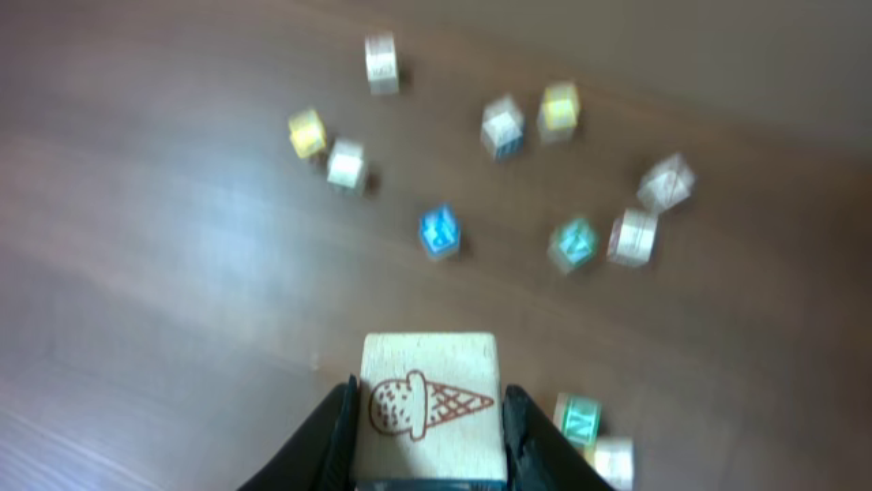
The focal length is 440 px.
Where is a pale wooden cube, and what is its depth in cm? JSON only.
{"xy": [431, 408], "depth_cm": 8.8}
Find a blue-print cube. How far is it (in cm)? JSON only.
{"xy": [440, 227], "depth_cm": 41.1}
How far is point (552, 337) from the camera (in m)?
0.415
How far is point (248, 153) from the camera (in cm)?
46.9
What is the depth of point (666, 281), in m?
0.424
